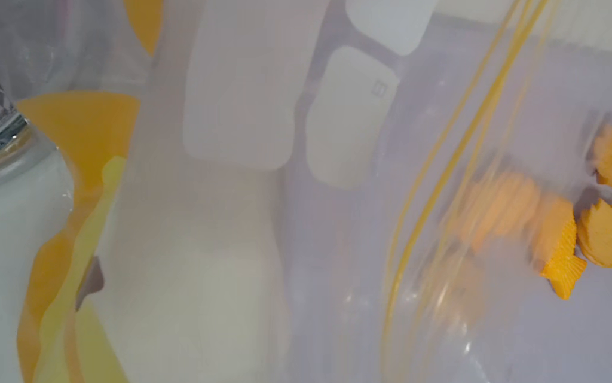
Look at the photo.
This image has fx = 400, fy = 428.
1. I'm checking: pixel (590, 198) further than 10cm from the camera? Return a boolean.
True
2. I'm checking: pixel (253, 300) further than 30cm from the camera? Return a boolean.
False
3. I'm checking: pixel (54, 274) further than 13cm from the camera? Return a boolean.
True
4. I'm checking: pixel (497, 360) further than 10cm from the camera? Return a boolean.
True
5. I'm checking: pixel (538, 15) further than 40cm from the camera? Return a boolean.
False
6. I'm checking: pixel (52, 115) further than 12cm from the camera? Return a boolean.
True
